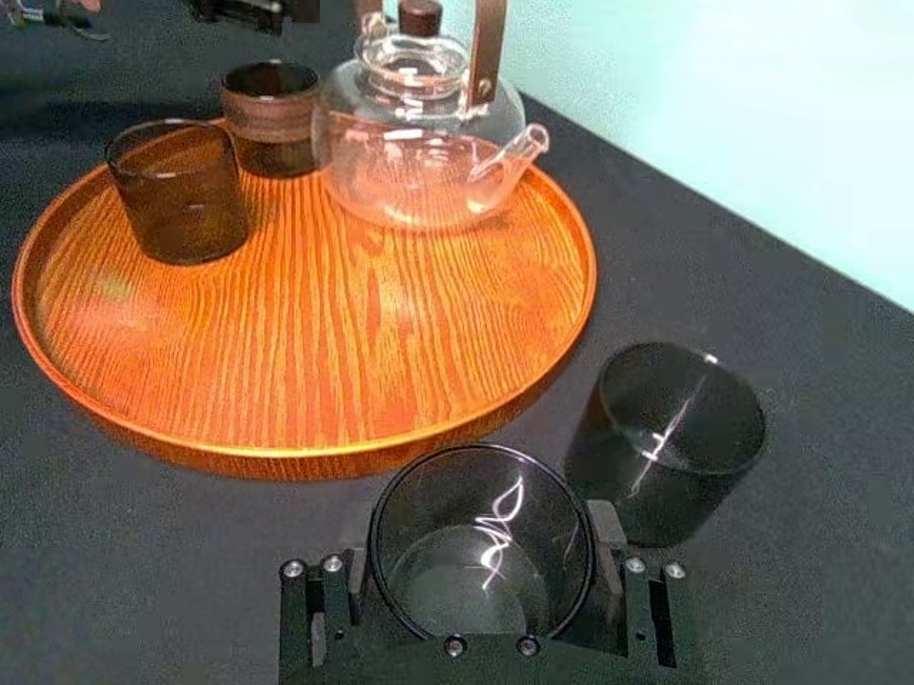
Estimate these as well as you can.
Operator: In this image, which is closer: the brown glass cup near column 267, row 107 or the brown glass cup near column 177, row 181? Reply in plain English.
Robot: The brown glass cup near column 177, row 181, by the look of it.
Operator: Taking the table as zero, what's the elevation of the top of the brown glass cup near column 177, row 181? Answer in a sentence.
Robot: It reaches 61mm.
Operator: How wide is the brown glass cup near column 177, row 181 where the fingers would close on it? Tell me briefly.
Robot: Looks like 60mm.
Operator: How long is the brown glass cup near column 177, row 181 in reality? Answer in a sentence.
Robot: That's around 86mm.
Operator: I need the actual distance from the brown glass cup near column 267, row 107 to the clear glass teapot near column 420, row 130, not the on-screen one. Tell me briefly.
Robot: approx 114mm
